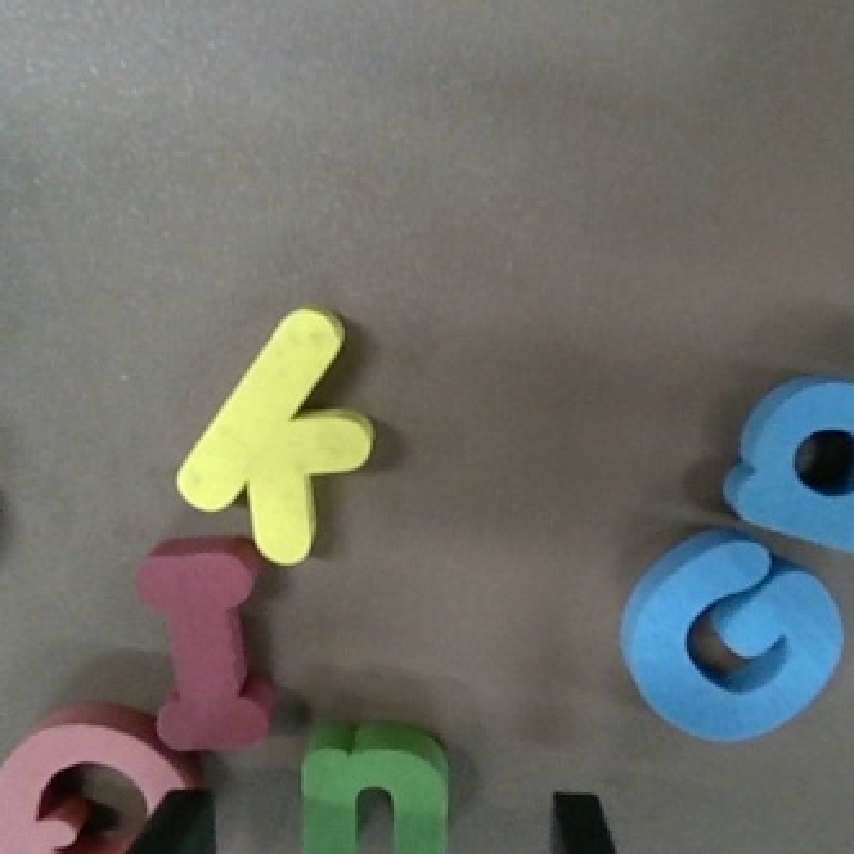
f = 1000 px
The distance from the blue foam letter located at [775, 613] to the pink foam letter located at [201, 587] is 0.086 metres.
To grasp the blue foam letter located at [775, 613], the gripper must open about 0.033 metres.
